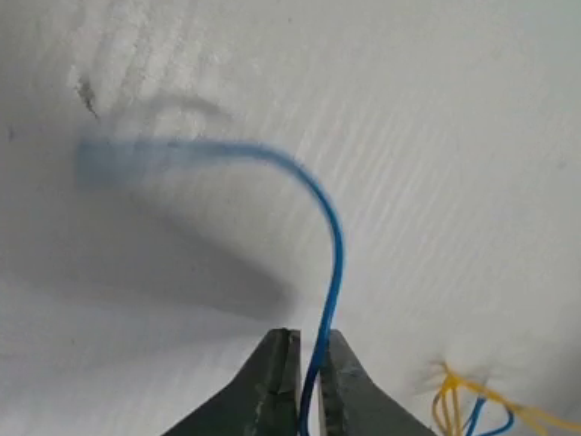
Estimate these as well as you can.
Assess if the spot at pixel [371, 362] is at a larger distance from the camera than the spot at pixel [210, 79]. Yep
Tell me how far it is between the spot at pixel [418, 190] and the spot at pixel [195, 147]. Approx. 0.066 metres
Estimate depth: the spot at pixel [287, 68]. Approx. 0.139 metres
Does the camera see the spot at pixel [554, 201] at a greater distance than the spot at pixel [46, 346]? Yep
